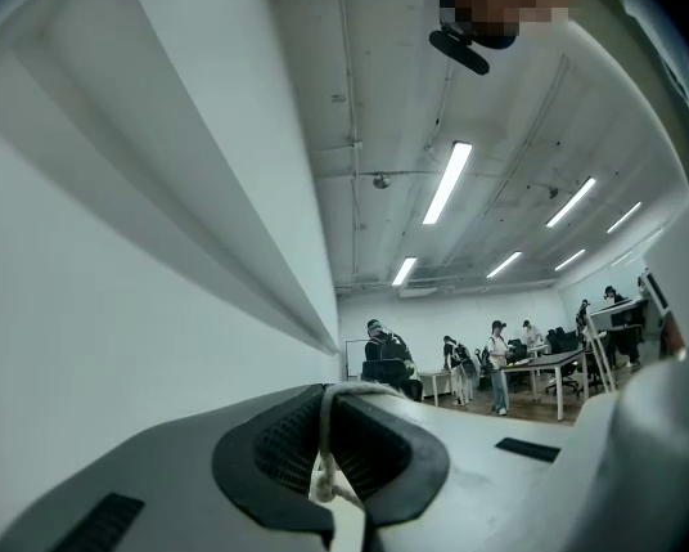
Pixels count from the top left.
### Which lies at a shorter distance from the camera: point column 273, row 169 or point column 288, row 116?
Point column 273, row 169

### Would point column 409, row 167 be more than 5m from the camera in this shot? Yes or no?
No

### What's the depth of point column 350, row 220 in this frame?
~3.01m

